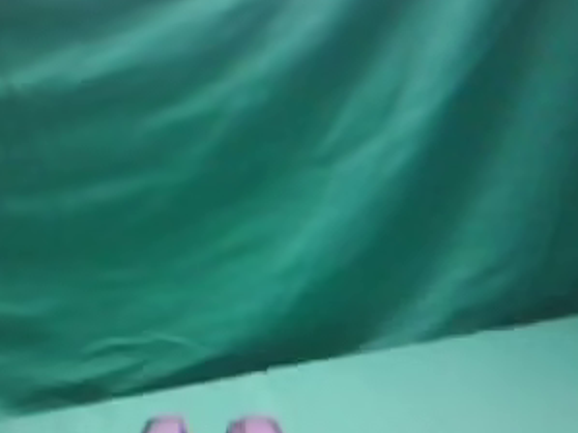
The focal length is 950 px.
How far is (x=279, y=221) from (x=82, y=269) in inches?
6.38

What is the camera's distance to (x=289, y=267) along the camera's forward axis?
0.73 m

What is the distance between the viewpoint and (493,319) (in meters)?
0.74

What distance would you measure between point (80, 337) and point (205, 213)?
0.15 metres

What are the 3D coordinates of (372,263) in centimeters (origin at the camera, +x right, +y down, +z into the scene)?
(6.3, 3.6, 73.0)

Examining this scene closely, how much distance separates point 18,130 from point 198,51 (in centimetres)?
15.0

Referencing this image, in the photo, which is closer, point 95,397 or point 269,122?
point 269,122

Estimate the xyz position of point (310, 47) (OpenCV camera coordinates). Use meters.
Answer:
(0.015, -0.120, 0.674)

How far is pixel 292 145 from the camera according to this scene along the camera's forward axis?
709mm

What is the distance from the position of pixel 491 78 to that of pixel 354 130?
104mm

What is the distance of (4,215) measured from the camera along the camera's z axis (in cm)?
72.8

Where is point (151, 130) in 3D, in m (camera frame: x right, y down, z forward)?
(-0.101, -0.064, 0.693)

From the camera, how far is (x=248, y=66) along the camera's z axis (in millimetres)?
679

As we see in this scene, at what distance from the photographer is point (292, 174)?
72.0 centimetres

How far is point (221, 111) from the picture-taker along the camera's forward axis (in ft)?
2.25

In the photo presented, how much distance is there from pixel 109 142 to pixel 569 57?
1.110 feet

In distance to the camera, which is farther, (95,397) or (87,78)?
(95,397)

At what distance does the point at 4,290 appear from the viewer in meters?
0.76

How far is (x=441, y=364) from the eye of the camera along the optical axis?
680 millimetres

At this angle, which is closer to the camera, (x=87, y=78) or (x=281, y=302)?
(x=87, y=78)

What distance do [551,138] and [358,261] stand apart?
167mm
